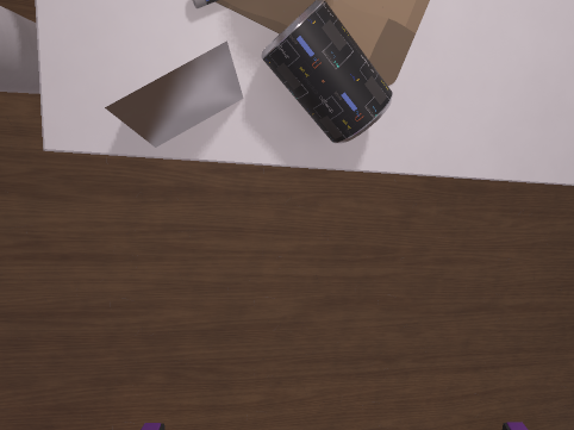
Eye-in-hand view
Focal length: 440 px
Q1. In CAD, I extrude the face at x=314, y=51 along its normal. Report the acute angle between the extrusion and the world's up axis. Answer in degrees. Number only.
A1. 9

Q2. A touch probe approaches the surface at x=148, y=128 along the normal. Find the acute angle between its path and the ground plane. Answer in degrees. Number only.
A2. 22

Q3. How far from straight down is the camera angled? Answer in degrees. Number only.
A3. 18

